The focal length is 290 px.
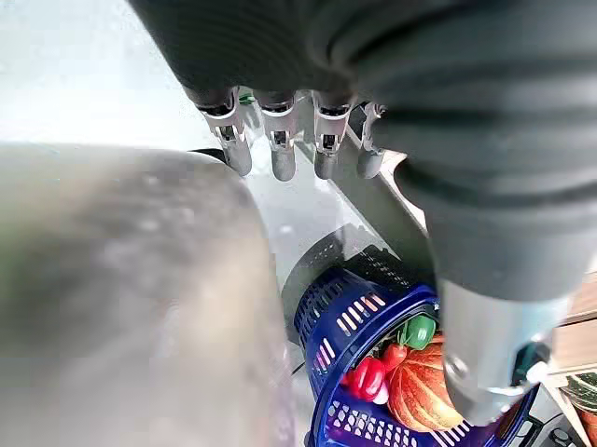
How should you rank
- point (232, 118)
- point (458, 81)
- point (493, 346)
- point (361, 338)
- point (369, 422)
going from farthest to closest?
point (369, 422) > point (361, 338) > point (232, 118) > point (493, 346) > point (458, 81)

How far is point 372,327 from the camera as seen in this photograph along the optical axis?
0.343 metres

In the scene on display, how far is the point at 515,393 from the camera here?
0.302 feet

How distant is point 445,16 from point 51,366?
12.9 cm

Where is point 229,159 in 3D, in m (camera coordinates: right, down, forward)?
(-0.032, -0.035, 0.127)

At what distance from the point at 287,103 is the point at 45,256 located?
11.6 cm

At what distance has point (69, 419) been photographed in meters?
0.088

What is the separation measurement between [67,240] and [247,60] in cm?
10.0

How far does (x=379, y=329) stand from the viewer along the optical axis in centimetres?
34.1

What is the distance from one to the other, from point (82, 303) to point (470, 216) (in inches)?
4.90

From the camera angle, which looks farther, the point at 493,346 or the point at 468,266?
the point at 493,346

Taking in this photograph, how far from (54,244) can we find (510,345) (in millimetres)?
158

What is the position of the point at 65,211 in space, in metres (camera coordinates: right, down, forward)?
(-0.101, -0.012, 0.124)

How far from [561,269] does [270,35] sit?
73 millimetres

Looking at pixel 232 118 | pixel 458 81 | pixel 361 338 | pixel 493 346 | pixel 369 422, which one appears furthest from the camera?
pixel 369 422

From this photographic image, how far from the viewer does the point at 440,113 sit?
56 millimetres

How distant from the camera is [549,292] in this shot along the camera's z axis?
0.167 ft

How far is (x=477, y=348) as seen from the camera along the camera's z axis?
0.238 ft

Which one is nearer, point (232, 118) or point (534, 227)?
point (534, 227)

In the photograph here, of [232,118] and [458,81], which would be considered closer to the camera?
[458,81]

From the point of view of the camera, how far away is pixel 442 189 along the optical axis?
61 mm

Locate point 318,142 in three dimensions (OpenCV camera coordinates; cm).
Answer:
(0.8, -5.6, 16.4)

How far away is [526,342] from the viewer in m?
0.080
